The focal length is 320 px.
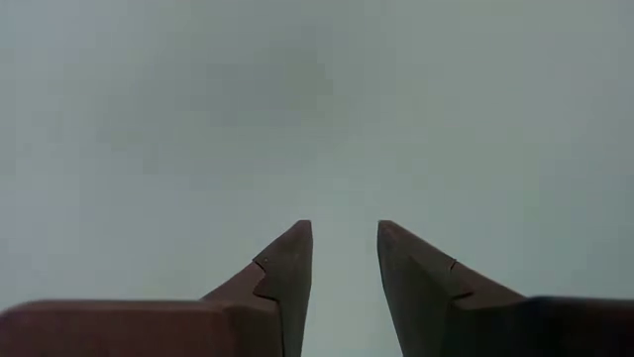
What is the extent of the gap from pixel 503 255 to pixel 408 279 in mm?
150

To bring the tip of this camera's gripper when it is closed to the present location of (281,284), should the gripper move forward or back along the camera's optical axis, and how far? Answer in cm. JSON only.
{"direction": "back", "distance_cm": 4.6}

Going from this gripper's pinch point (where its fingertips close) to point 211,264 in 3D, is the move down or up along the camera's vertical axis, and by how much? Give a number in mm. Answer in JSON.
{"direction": "down", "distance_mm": 26}

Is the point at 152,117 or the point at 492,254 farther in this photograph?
the point at 492,254

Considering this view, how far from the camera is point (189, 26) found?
134mm

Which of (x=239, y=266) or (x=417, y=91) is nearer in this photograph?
(x=417, y=91)

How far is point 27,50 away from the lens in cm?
13.0

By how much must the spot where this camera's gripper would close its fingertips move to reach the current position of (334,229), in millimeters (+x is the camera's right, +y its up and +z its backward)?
(-2, -7, -67)

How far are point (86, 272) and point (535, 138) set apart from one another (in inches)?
9.79

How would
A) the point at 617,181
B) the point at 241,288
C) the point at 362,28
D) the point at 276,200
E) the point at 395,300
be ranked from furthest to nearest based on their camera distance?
the point at 617,181 → the point at 276,200 → the point at 362,28 → the point at 395,300 → the point at 241,288

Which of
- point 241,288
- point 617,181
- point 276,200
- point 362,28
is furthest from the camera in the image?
point 617,181

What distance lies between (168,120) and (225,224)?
0.058m

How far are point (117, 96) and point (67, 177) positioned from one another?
4.7 cm

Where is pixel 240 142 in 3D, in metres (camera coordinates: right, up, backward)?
(-0.038, 0.019, -0.153)

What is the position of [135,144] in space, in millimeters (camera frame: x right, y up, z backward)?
(-85, 17, -148)

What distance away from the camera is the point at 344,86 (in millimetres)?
150

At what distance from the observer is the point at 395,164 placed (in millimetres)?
167

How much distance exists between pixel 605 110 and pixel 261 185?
18.7 cm

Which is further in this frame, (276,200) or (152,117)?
(276,200)

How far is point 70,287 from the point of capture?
16.9 cm

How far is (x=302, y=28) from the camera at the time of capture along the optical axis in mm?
139

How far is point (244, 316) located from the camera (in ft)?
0.118

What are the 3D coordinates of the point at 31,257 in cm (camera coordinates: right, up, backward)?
(-14.5, -3.8, -16.0)

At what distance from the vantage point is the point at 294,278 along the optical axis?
2.69 inches

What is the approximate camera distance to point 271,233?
6.79 inches

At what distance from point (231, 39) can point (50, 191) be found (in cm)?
11.2

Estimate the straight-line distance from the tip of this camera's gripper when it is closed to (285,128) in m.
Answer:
0.068
